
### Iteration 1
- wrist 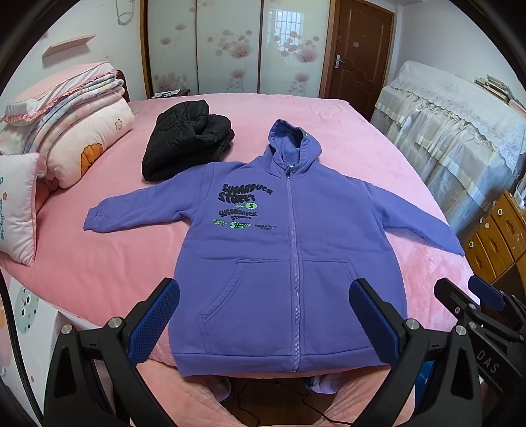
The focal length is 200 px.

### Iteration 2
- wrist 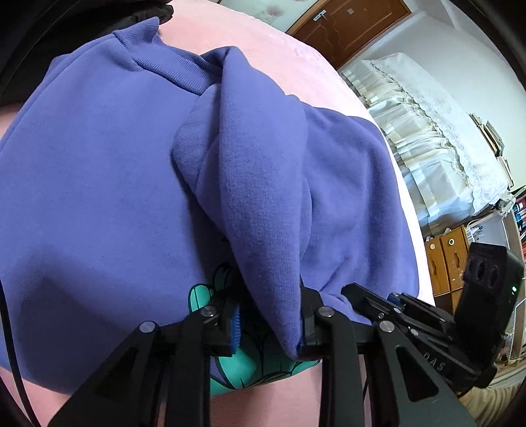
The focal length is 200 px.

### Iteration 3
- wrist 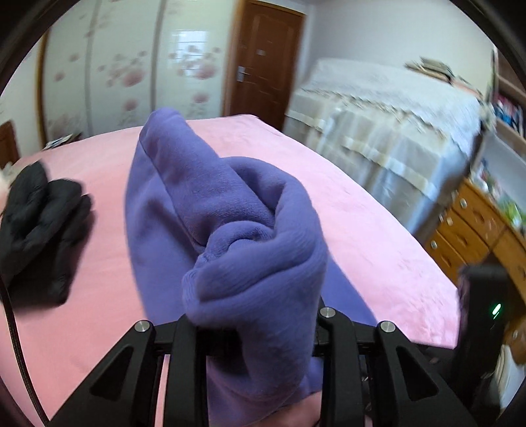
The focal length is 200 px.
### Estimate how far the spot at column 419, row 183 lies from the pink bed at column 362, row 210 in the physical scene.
0.642 m or so.

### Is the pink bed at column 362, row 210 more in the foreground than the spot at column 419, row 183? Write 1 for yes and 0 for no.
1

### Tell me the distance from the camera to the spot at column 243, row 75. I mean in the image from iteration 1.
Looks like 1.780 m.

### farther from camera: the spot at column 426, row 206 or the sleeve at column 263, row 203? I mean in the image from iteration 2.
The spot at column 426, row 206 is more distant.

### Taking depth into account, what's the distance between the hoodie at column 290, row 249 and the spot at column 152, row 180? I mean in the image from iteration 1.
Roughly 0.473 m in a straight line.

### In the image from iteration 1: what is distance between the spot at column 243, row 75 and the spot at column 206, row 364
It comes to 2.391 m.

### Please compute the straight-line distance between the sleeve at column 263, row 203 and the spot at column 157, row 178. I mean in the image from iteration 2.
roughly 0.069 m

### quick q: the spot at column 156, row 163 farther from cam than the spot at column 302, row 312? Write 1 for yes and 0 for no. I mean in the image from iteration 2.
1

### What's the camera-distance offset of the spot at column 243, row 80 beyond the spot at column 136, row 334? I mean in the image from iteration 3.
Around 1.998 m, I think.

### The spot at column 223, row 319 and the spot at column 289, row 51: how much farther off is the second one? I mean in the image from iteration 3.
Something like 1.882 m.

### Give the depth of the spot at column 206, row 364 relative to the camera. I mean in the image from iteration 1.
Depth: 0.267 m.

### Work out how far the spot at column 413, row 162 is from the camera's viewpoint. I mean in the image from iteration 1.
I'd say 1.127 m.

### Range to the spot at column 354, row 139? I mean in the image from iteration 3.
The depth is 1.091 m.

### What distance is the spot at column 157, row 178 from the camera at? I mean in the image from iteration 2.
The spot at column 157, row 178 sits about 0.106 m away.

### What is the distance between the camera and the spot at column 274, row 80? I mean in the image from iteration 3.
That's 2.195 m.

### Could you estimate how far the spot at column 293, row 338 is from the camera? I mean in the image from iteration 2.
That's 0.069 m.

